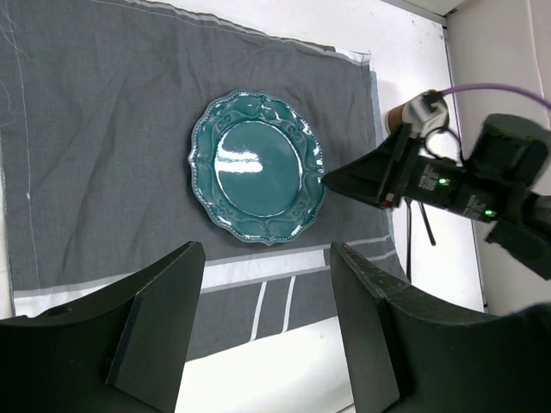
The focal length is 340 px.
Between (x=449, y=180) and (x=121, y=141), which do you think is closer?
(x=121, y=141)

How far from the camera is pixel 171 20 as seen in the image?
41.0 centimetres

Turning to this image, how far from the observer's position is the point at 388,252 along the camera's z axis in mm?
580

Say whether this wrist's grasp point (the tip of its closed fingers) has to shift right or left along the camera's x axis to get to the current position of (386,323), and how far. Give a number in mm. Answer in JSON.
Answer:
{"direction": "right", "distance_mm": 29}

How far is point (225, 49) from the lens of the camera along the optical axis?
0.444 meters

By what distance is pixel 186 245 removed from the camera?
5.44 inches

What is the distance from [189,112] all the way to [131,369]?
37.3 cm

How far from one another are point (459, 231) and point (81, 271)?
705 mm

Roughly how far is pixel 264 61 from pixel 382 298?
460 millimetres

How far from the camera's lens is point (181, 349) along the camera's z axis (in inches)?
4.56

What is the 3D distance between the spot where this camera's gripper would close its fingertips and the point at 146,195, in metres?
0.268

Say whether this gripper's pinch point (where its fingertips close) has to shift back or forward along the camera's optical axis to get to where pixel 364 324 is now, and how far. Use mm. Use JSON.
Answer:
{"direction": "back", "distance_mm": 58}

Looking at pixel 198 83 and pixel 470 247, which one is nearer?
pixel 198 83

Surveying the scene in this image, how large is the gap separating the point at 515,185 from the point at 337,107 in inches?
11.12

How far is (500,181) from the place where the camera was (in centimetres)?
37.0

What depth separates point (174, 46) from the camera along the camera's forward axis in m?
0.407

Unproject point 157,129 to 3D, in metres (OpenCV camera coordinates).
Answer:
(-0.139, -0.094, 0.386)

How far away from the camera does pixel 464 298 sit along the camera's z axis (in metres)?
0.706

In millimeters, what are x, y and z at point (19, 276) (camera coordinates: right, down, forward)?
(-239, 60, 308)

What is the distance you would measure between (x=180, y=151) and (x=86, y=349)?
1.187ft

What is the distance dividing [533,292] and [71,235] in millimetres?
860

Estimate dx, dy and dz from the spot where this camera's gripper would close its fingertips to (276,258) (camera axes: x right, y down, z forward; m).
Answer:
(0.004, 0.048, 0.312)

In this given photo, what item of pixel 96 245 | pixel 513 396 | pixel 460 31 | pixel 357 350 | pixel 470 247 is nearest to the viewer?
pixel 513 396

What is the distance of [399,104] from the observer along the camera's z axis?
0.649 meters

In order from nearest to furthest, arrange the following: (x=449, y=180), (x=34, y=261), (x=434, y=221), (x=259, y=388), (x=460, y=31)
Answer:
(x=34, y=261), (x=449, y=180), (x=259, y=388), (x=434, y=221), (x=460, y=31)

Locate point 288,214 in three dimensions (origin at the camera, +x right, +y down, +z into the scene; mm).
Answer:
(15, 5, 466)

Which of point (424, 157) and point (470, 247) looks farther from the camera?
point (470, 247)
